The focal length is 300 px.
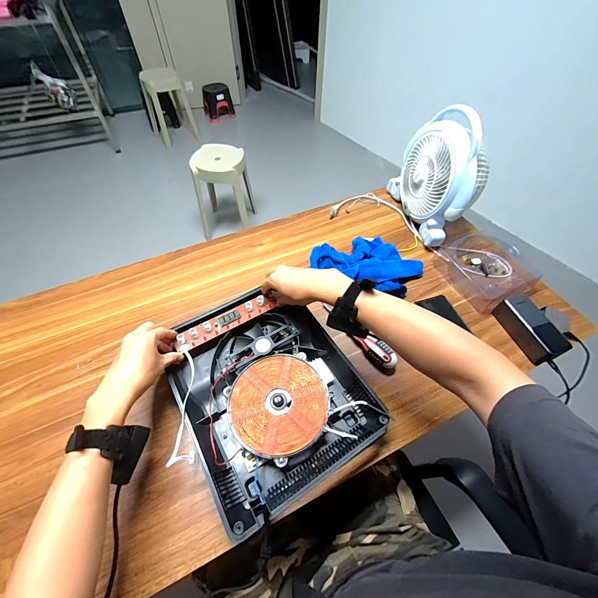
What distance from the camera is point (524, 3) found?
977mm

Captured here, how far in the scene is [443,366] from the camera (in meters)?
0.36

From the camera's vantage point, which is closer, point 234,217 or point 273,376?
point 273,376

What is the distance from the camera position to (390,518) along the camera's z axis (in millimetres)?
538

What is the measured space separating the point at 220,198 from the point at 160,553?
1.79 meters

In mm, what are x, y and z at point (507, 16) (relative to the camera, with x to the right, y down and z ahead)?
(741, -1003, 1048)

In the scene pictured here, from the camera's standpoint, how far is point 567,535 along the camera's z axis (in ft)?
0.81

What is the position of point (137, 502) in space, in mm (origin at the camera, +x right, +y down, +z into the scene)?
(-236, 297, 431)

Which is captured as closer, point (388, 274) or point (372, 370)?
point (372, 370)

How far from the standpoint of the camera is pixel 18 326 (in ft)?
1.95

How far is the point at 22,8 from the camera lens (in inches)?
66.20

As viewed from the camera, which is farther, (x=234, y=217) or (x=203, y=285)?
(x=234, y=217)

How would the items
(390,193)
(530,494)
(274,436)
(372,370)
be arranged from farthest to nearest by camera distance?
1. (390,193)
2. (372,370)
3. (274,436)
4. (530,494)

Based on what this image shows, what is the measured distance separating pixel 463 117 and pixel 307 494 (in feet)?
2.54

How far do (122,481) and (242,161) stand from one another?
150.7cm

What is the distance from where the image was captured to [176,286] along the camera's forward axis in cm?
65.8

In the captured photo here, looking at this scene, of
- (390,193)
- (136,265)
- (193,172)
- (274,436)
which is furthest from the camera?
(193,172)

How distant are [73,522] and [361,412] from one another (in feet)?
1.25

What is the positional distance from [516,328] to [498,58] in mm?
1160

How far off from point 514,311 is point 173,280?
2.350 feet

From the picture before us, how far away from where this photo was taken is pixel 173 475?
0.45 m

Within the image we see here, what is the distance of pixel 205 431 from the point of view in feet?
1.49

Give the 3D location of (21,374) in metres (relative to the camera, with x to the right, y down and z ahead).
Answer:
(-0.509, 0.138, 0.542)
